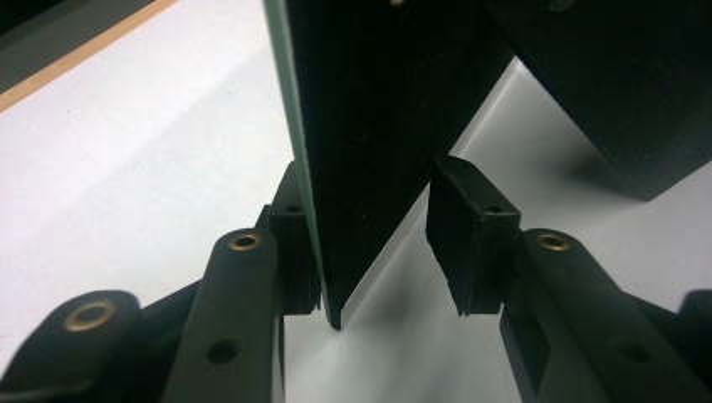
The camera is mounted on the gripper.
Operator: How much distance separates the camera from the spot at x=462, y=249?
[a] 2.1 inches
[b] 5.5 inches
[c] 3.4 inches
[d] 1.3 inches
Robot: [c] 3.4 inches
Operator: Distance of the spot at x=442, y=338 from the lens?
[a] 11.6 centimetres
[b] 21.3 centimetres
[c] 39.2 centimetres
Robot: [a] 11.6 centimetres
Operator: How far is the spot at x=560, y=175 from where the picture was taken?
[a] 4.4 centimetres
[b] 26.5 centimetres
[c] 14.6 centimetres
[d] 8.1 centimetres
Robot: [c] 14.6 centimetres
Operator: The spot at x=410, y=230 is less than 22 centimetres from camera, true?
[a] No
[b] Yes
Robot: [b] Yes
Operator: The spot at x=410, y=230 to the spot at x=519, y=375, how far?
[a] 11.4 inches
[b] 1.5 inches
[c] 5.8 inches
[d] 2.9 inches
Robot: [d] 2.9 inches
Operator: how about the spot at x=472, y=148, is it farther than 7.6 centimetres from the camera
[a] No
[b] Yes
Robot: [b] Yes
